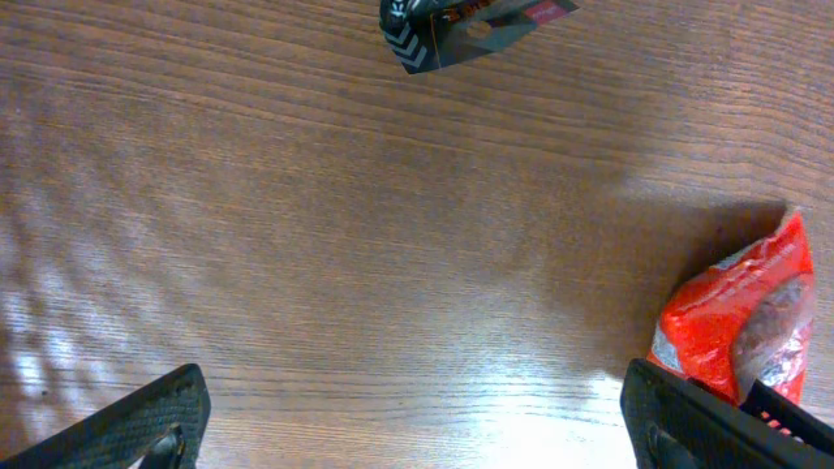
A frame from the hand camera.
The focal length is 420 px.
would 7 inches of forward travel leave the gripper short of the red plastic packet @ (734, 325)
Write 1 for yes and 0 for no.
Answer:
0
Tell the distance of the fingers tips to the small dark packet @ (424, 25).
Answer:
14.2 centimetres
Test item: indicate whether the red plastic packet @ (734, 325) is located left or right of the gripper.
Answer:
right
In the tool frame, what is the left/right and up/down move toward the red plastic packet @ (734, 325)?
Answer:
right: 16.0 centimetres and down: 6.1 centimetres
